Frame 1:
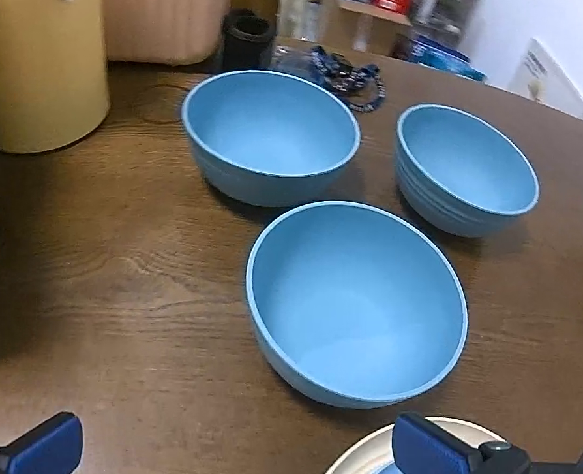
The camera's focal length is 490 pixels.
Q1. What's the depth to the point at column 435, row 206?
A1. Approximately 0.403 meters

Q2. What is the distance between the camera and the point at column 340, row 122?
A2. Approximately 0.431 meters

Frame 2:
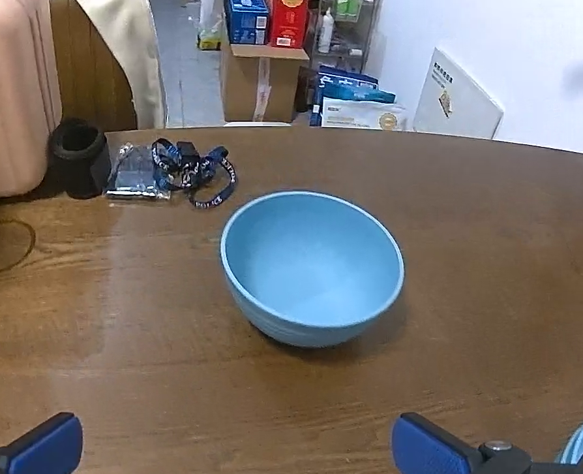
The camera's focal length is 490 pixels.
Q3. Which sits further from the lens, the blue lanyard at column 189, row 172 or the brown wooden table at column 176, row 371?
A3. The blue lanyard

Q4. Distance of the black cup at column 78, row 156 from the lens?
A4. Approximately 0.461 meters

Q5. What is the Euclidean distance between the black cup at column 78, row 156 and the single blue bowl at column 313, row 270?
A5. Approximately 0.263 meters

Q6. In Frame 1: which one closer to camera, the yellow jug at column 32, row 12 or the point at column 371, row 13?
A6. The yellow jug at column 32, row 12

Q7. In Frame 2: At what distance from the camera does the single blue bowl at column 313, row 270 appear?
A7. Approximately 0.448 meters

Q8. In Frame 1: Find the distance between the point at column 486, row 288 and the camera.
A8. Approximately 0.422 meters

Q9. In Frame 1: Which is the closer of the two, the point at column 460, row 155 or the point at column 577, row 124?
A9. The point at column 460, row 155

